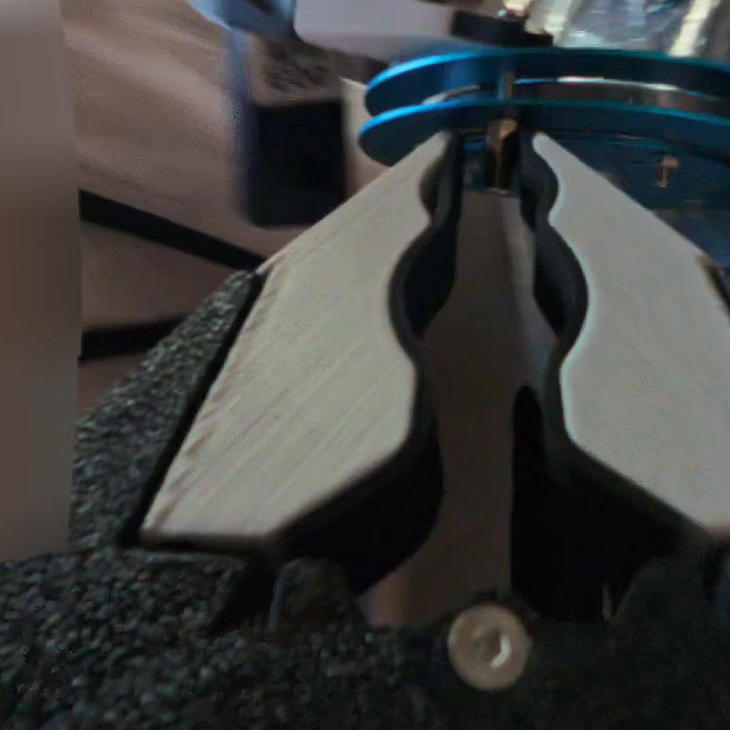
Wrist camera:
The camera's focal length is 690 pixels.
Along the viewing direction, how far away is the surface at (693, 76)?
4.7 in

Tell me how far it is between the surface at (146, 706) and the surface at (222, 623).
0.4 in

How far does the surface at (146, 706) lie from the point of view of this shot?
2.3 in

What's the depth to the surface at (193, 635)?
2.6 in

Compute the depth of the surface at (274, 593) in camera coordinates.
2.7 in

Depth reading at the surface at (302, 521)?
2.8 in

Can you measure the surface at (693, 76) to the surface at (274, 593)?
4.5 in

